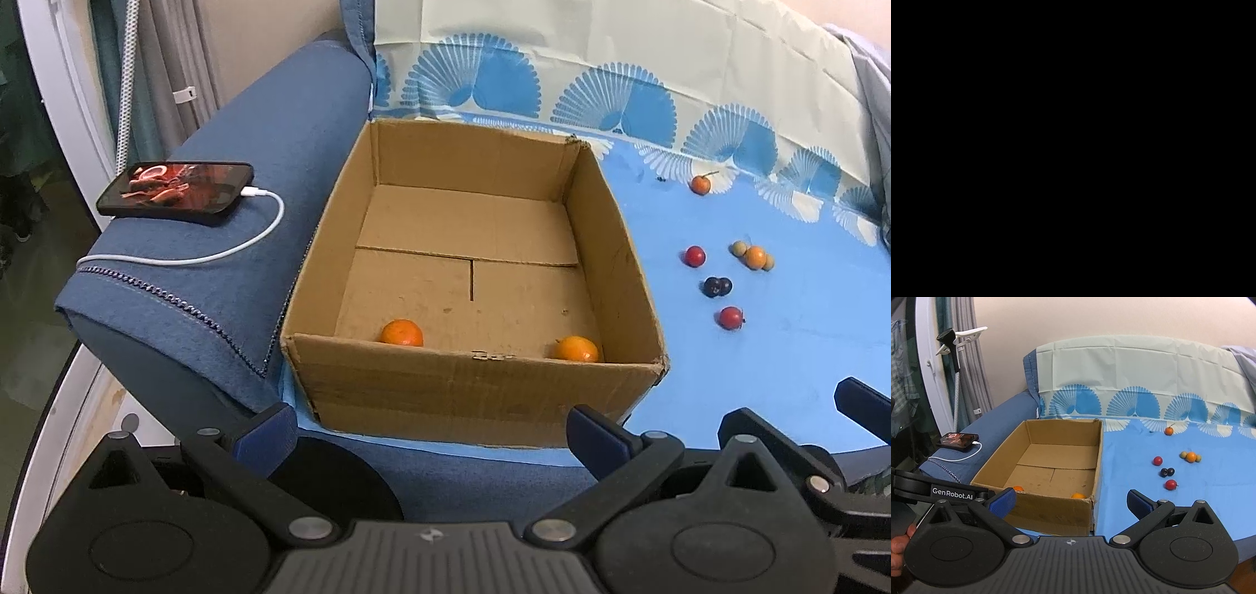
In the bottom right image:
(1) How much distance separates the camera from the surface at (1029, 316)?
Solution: Roughly 30.8 inches.
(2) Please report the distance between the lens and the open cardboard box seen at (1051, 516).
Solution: Roughly 12.8 inches.
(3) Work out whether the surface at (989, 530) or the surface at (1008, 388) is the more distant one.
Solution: The surface at (1008, 388).
